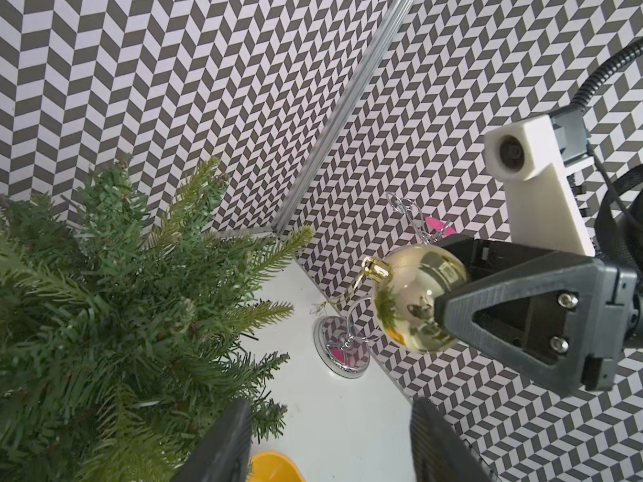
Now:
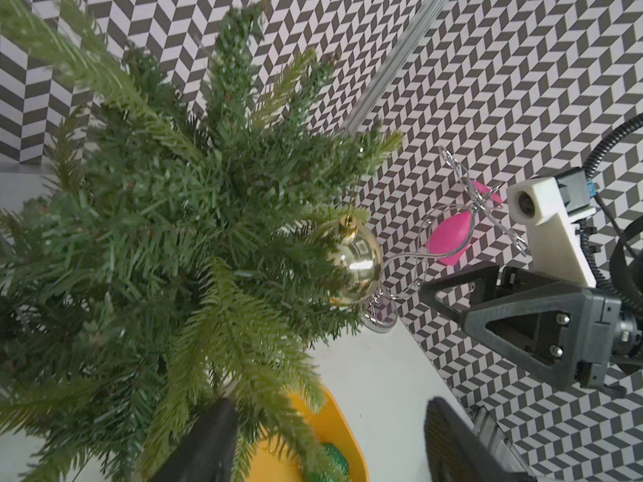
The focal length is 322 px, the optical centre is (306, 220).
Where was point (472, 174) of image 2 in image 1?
[428, 210]
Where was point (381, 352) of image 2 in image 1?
[351, 401]
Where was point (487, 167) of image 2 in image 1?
[440, 202]
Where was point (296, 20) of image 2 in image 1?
[237, 85]
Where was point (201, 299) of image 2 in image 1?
[99, 441]
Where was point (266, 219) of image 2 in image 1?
[161, 349]
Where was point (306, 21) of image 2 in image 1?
[247, 85]
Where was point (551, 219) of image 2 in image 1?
moved
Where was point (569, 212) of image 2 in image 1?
moved
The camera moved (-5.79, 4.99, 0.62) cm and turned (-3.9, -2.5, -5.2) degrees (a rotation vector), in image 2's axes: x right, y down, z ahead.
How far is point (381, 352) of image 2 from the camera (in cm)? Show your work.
Match in image 1: (351, 401)
Lens distortion: small, but non-square pixels can throw off triangulation
Depth ~ 66.2 cm
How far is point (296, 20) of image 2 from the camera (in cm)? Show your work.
Match in image 1: (237, 85)
Lens distortion: small, but non-square pixels can throw off triangulation
Depth ~ 54.4 cm
